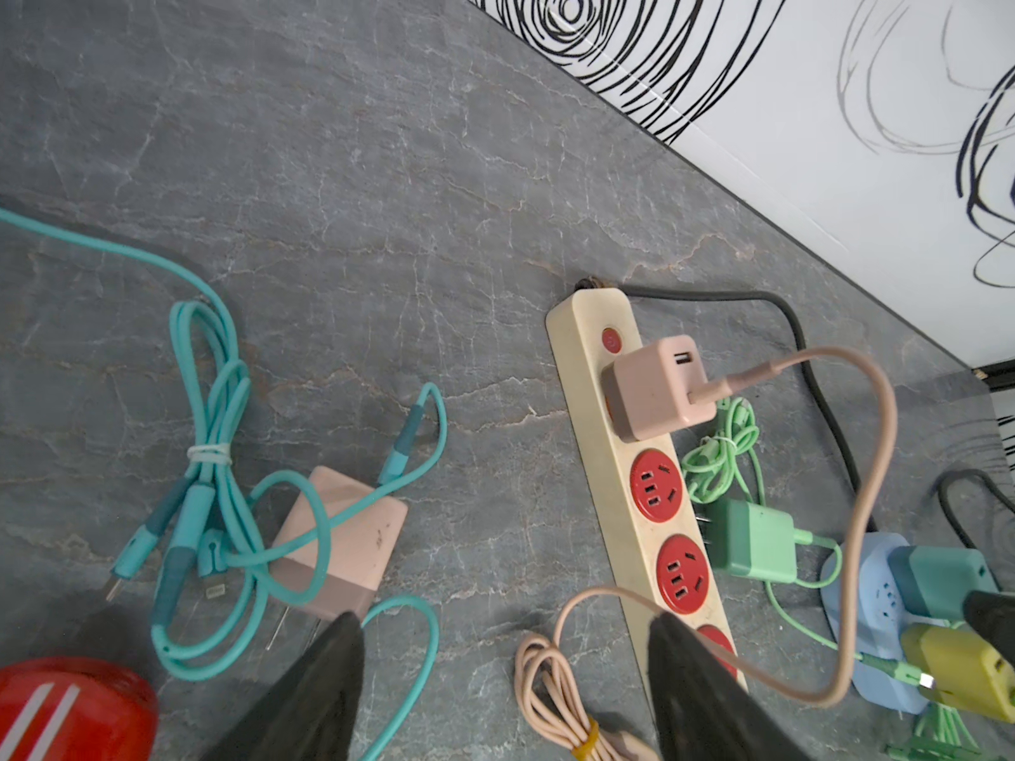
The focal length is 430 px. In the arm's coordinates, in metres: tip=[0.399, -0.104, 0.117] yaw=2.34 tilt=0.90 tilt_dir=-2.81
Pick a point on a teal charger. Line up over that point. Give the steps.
Teal charger: pixel (937, 574)
Going straight down, the gripper lands at: (390, 581)
Gap right in the picture: about 0.362 m
Gap up in the picture: about -0.008 m
Picture right, in the arm's axes = (cos(yaw), sin(yaw)) = (cos(2.34), sin(2.34)) = (-0.696, 0.718)
Picture up, in the arm's axes = (-sin(yaw), cos(yaw)) = (-0.718, -0.696)
Move = gap right * picture right + gap up * picture up = 0.362 * (-0.696, 0.718) + (-0.008) * (-0.718, -0.696) = (-0.246, 0.265) m
Goal = tip + move = (0.399, -0.104) + (-0.246, 0.265) = (0.153, 0.161) m
Length of the move = sqrt((-0.246)^2 + 0.265^2) = 0.362 m
Already lined up (within 0.02 m)? 0.362 >= 0.02, so no
